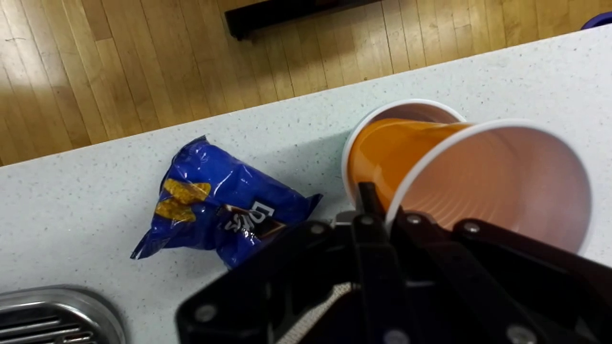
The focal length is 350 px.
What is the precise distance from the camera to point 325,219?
367mm

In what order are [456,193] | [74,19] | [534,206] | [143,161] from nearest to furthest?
[534,206] → [456,193] → [143,161] → [74,19]

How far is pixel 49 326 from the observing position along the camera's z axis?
32.0 cm

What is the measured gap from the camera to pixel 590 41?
14.00 inches

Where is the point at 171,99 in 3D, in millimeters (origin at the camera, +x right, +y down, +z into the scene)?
(-464, -246, 1191)

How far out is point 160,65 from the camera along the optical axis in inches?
45.88

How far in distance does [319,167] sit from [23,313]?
30.2 centimetres

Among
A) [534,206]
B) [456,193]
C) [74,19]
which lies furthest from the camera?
[74,19]

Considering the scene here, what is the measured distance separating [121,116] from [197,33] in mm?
384

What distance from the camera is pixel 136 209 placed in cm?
35.0

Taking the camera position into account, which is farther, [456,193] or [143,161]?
[143,161]

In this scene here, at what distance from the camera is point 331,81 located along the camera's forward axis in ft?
3.971

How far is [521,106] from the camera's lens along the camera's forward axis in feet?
1.195

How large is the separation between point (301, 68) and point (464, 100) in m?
0.902

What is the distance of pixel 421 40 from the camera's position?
1203mm

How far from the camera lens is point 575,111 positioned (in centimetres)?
37.0

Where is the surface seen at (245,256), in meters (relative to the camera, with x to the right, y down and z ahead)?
(-0.056, 0.076, 0.315)

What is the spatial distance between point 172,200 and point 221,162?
5.5 centimetres

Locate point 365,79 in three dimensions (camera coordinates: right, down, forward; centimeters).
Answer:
(19.6, -32.2, 121.2)

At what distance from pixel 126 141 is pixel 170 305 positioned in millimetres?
177

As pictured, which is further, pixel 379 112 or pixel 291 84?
pixel 291 84

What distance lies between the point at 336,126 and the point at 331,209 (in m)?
0.086

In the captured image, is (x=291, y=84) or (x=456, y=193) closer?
(x=456, y=193)
